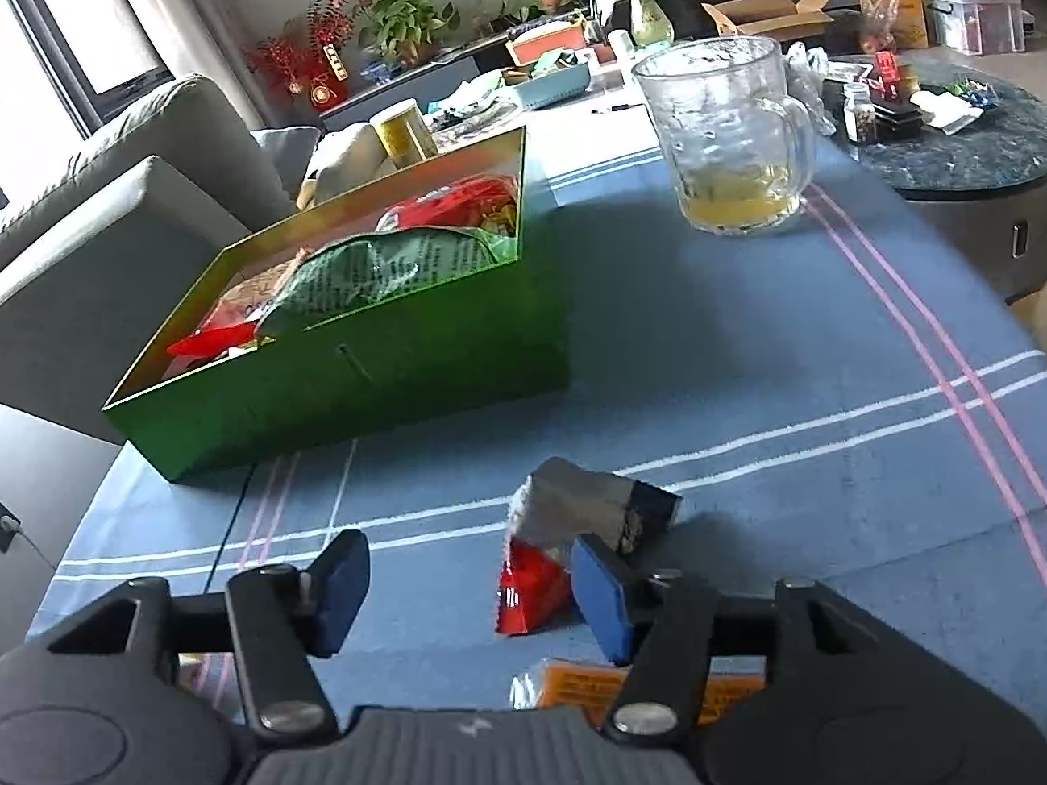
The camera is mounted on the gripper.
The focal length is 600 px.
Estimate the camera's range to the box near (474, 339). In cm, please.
Approx. 26.2cm.

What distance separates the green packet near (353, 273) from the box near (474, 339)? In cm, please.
Approx. 6.7cm.

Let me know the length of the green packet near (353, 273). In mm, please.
Approx. 105mm.

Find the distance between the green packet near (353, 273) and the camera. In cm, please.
Approx. 27.6cm.

